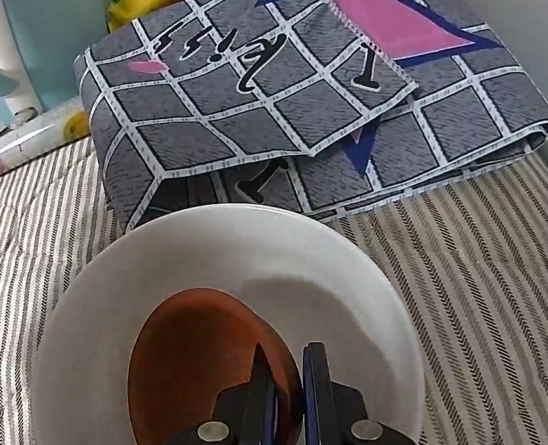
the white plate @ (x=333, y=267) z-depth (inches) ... 4.8
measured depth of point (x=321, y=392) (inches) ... 3.5
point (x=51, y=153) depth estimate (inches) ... 11.2
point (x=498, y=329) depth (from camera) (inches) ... 5.8
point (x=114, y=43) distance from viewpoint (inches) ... 9.1
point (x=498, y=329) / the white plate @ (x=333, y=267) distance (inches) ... 3.6
